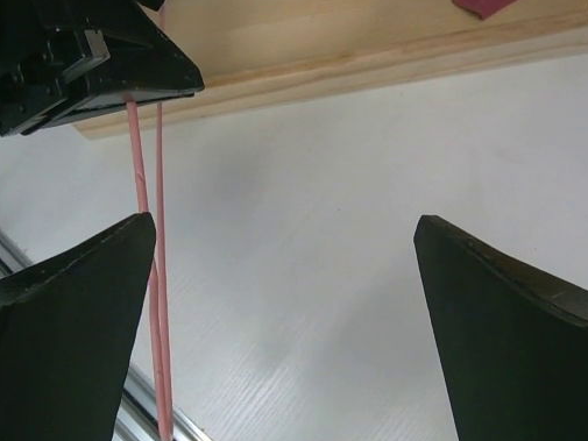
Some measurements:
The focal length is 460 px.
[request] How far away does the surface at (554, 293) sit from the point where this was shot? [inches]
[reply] 3.5 inches.
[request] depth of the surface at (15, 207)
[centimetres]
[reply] 46.7 centimetres.
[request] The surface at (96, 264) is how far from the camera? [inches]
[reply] 4.2 inches.
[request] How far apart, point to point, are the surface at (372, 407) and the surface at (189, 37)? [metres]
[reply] 0.430 metres.
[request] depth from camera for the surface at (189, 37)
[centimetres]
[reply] 51.0 centimetres.
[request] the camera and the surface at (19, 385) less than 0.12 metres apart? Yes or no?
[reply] Yes.
